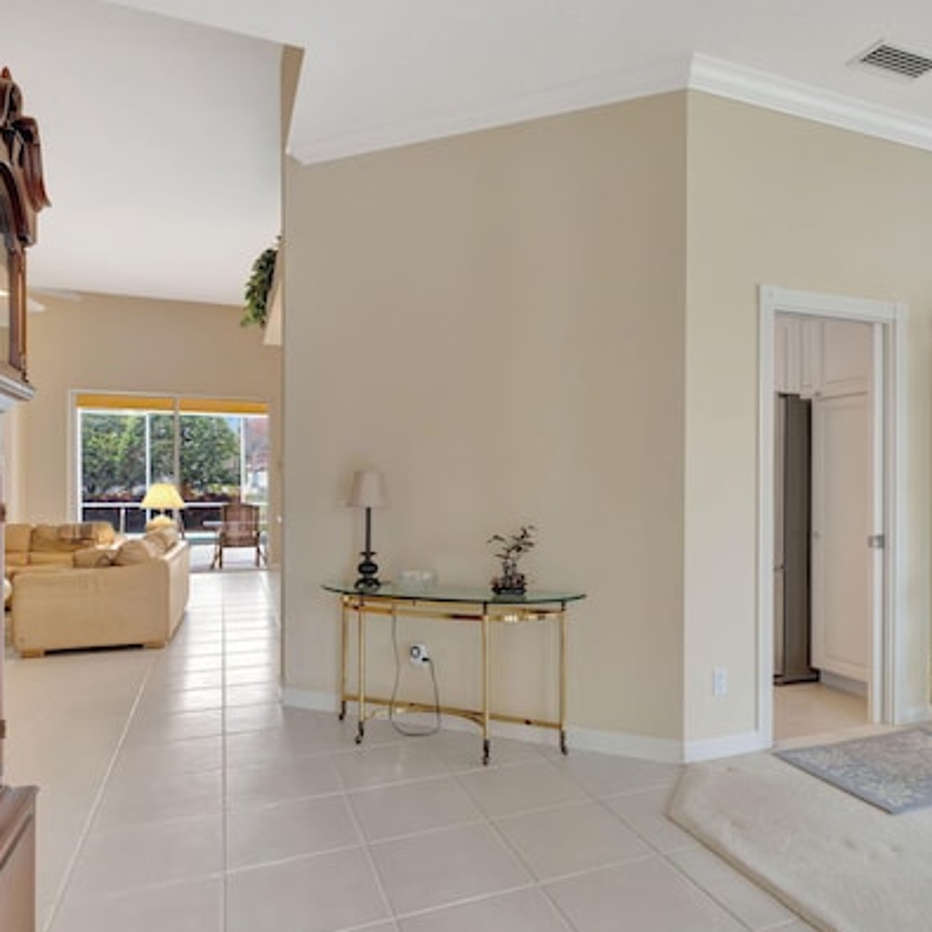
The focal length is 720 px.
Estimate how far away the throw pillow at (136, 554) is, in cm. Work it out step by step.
Edges: (115, 557), (164, 552)
Physical span ≈ 38.9 cm
Span in the image = √((164 − 115)² + (557 − 552)²) = 49 px
Depth = focal length × physical span / span in the image = 720 × 38.9 / 49 = 571.6 cm
